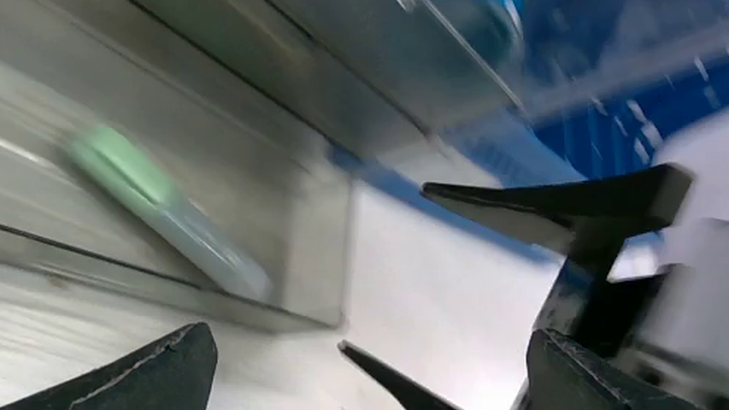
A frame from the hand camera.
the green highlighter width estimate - 2cm
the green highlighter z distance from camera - 25cm
